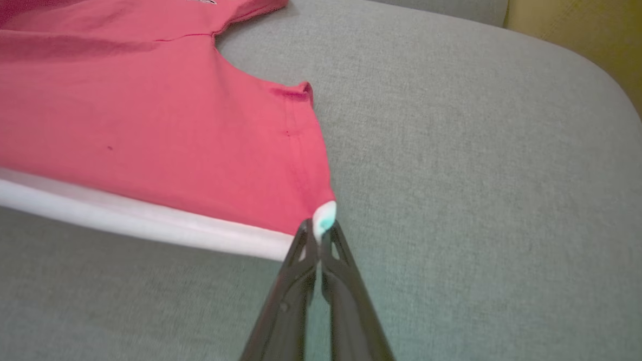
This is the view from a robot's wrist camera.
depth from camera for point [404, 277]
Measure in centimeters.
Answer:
15.9 cm.
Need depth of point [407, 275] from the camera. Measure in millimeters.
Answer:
160 mm.
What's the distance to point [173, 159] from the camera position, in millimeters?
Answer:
163 mm.
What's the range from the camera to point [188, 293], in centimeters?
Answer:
14.7 cm.
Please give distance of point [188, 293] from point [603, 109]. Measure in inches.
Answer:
15.2 in.
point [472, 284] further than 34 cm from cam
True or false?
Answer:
False.
